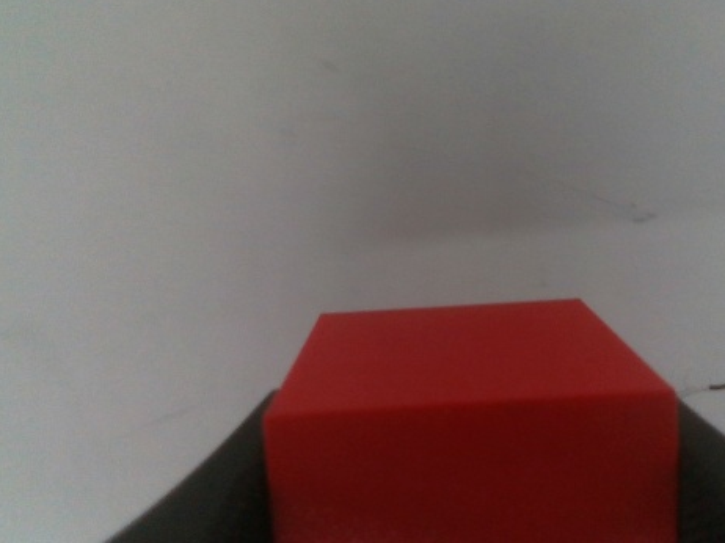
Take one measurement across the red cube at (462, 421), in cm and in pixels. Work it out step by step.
Real size ≈ 5.5 cm
Edge pixels: (264, 421), (675, 421)
Size in pixels = 675 - 264 = 411 px
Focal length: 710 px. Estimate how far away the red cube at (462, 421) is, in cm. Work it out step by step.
Depth = focal length * real size / size in pixels = 710 * 5.5 / 411 = 9.5 cm
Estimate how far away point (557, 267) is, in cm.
18.6
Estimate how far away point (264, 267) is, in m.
0.178
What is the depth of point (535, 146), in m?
0.181
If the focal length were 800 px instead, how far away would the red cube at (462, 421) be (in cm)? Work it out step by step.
Depth = focal length * real size / size in pixels = 800 * 5.5 / 411 = 10.7 cm
